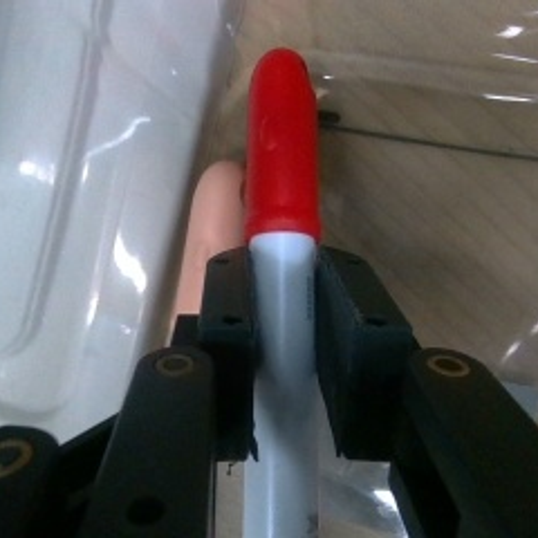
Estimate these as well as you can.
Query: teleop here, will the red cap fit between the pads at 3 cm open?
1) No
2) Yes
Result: 2) Yes
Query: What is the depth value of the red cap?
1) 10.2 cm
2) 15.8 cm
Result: 1) 10.2 cm
